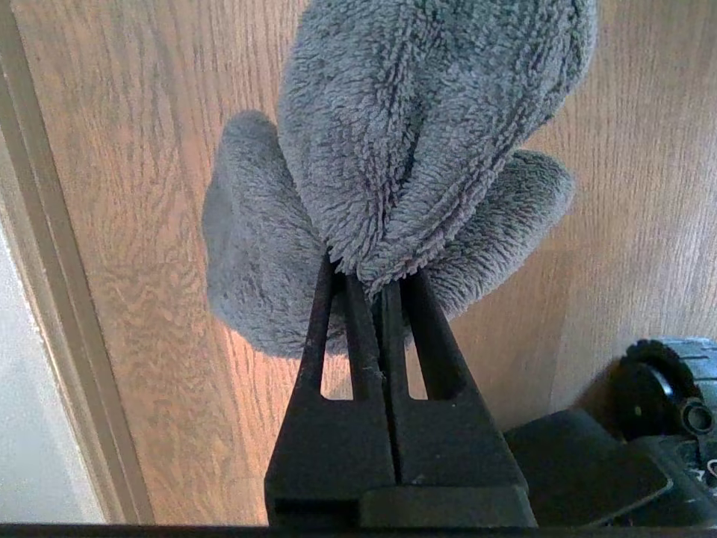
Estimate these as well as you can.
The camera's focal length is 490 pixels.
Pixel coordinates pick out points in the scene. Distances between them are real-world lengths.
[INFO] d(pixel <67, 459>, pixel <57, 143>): 30.7 centimeters.
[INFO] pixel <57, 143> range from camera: 41.5 centimeters.
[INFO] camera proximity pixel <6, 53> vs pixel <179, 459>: Pixel <6, 53>.
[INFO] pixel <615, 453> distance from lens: 35.8 centimeters.
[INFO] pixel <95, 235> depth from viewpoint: 44.8 centimeters.
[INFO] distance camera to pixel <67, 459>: 46.4 centimeters.
